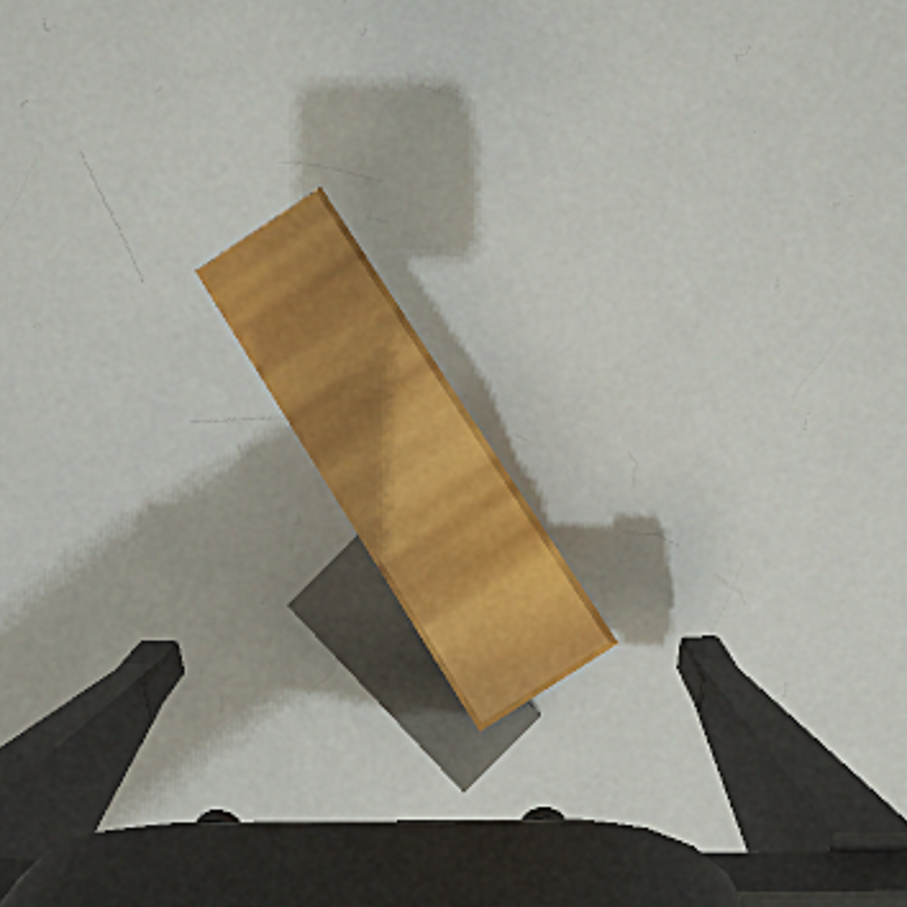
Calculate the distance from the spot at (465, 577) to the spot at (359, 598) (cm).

9.8 cm

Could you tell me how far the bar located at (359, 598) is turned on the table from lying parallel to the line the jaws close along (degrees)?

45 degrees

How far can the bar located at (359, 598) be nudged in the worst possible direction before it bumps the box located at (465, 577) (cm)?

1.0 cm

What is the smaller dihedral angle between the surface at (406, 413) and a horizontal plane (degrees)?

0 degrees

